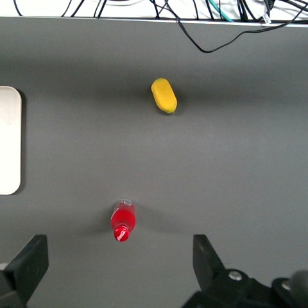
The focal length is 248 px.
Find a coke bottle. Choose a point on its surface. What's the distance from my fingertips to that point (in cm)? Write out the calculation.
Where the fingertips would meet: pixel (117, 239), depth ≈ 15.5 cm
Coke bottle: pixel (122, 221), depth ≈ 47.1 cm
Forward = object depth - fingertip depth = 47.1 - 15.5 = 31.6 cm
Right of the fingertips ≈ -1.0 cm
Down from the fingertips ≈ 7.5 cm
Straight-line distance = sqrt(forward^2 + right^2 + down^2) = sqrt(31.6^2 + (-1.0)^2 + 7.5^2) = 32.5 cm
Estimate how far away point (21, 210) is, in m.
0.614
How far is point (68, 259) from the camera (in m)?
0.618
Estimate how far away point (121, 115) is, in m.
0.616
